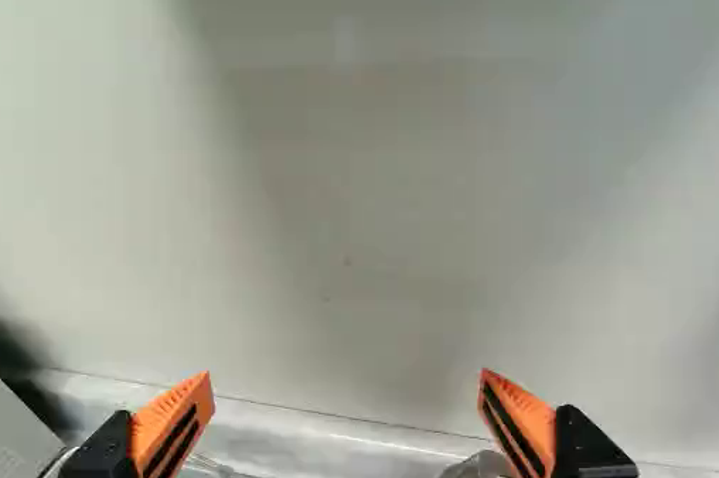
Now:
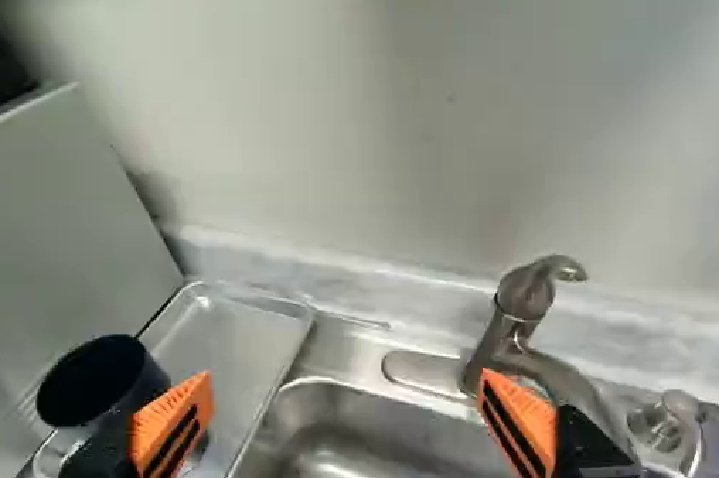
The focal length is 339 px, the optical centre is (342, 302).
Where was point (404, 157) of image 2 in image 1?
[307, 314]
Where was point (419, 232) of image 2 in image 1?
[342, 387]
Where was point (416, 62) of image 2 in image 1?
[300, 222]
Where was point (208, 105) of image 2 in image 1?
[71, 257]
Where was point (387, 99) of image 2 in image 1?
[274, 257]
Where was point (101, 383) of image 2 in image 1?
out of view
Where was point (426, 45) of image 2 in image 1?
[308, 205]
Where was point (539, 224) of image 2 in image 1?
[480, 382]
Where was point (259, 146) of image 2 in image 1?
[138, 298]
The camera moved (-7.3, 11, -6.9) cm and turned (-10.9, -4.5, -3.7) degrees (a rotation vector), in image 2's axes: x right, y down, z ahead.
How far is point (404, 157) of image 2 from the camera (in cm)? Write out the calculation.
In image 1: (307, 314)
Lens distortion: small
Corrected for the turn = (307, 314) rotated by (10.9, 4.5, 3.7) degrees = (335, 248)
Disparity in y = 248 - 157 = 91 px
Pixels from centre = 248 - 302 = -54 px
Depth = (focal length · move down - pixels from centre · move ahead) / disparity = (339 · 11 - (-54) · (-6.9)) / 91 = (3729 - 372.6) / 91 = 3356.4 / 91 = 36.9 cm
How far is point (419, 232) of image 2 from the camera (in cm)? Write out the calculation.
In image 1: (342, 387)
Lens distortion: small
Corrected for the turn = (342, 387) rotated by (10.9, 4.5, 3.7) degrees = (365, 322)
Disparity in y = 322 - 232 = 90 px
Pixels from centre = 322 - 302 = 20 px
Depth = (focal length · move down - pixels from centre · move ahead) / disparity = (339 · 11 - 20 · (-6.9)) / 90 = (3729 - (-138)) / 90 = 3867 / 90 = 43.0 cm
